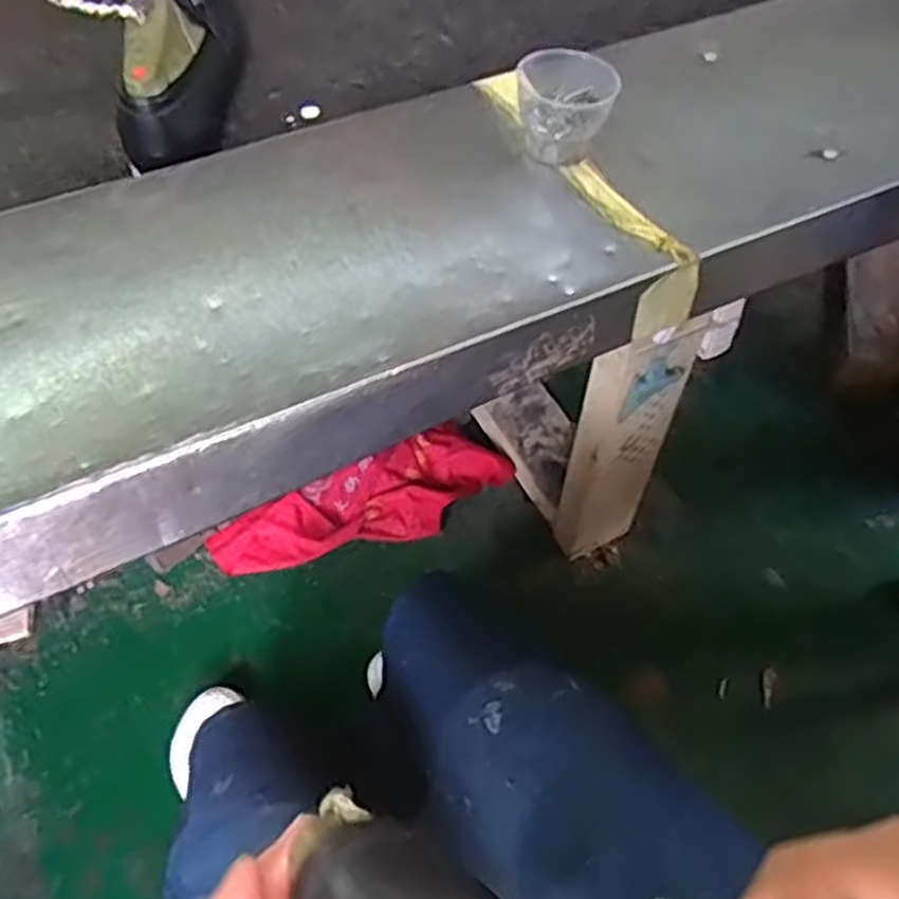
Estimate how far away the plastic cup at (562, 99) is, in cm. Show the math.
Endpoints: (562, 47), (562, 165)
Physical size ≈ 7.5 cm
Apparent size = 165 − 47 = 118 px
Focal length ≈ 840 px
Distance = focal length × physical size ÷ apparent size = 840 × 7.5 ÷ 118 = 53.4 cm
